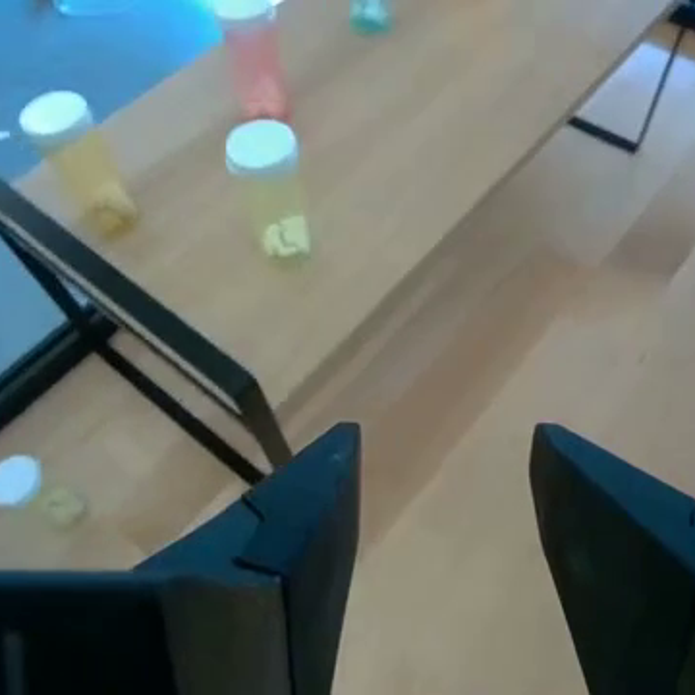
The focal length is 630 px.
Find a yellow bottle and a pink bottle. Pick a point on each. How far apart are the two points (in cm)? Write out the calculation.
Yellow bottle: pixel (56, 116), depth ≈ 24.8 cm
Pink bottle: pixel (253, 60), depth ≈ 30.5 cm
Offset across the image ≈ 8.3 cm
Depth offset = 30.5 - 24.8 = 5.7 cm
Straight-line distance = √(offset across the image² + depth offset²) = √(8.3² + 5.7²) = 10.1 cm
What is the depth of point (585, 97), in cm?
33.9
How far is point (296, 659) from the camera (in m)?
0.07
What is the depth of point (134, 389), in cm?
43.5
